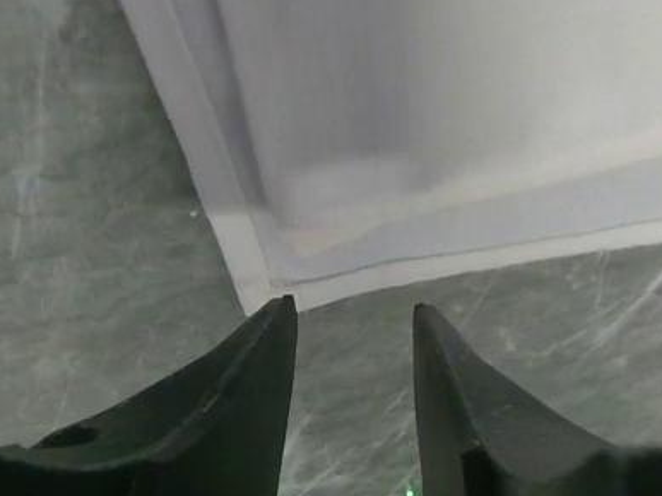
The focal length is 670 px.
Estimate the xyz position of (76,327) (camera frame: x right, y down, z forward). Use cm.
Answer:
(-6.9, 2.2, 18.7)

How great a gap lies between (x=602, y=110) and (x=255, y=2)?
94 mm

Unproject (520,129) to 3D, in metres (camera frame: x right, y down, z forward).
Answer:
(0.049, -0.030, 0.168)

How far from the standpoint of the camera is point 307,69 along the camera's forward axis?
0.477 ft

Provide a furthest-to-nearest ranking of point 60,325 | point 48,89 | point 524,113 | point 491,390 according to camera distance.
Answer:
point 60,325 > point 524,113 > point 48,89 > point 491,390

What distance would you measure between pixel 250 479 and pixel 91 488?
58 millimetres

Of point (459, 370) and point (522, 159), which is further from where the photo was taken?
point (522, 159)

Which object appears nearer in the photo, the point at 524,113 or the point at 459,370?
the point at 459,370

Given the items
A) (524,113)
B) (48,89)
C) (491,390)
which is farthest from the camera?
(524,113)

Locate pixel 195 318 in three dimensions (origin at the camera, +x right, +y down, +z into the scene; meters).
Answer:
(-0.038, 0.020, 0.195)

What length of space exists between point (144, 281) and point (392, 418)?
0.118 m

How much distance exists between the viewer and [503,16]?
0.475 ft

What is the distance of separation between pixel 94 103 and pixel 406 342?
0.127 meters

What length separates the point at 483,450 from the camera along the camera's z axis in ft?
0.222

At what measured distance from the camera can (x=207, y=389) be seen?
0.306 feet

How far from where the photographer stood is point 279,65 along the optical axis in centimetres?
14.4

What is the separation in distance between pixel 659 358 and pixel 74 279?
0.730 feet

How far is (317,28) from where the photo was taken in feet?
0.457

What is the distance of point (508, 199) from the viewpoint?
0.185m

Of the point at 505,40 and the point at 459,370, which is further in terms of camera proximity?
the point at 505,40

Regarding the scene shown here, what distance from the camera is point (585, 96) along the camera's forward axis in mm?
164

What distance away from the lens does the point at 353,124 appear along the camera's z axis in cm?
15.8

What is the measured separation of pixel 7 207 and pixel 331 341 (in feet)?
0.334
